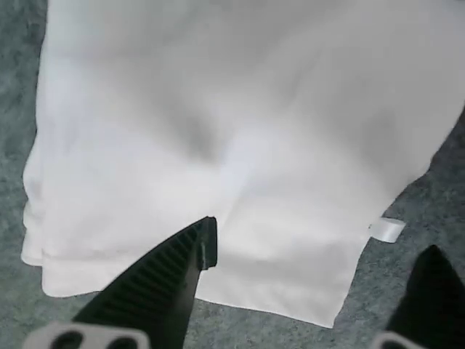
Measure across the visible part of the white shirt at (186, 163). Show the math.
Real size ≈ 19.4 cm
Opposite edges: (26, 163), (429, 163)
Size in pixels = 429 − 26 = 403 px
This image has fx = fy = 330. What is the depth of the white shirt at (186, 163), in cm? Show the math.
Depth = focal length × real size ÷ size in pixels = 330 × 19.4 ÷ 403 = 15.9 cm
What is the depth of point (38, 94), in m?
0.143
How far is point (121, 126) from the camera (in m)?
0.150
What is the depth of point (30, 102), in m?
0.144
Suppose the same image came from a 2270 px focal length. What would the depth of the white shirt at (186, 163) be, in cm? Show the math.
Depth = focal length × real size ÷ size in pixels = 2270 × 19.4 ÷ 403 = 109.3 cm
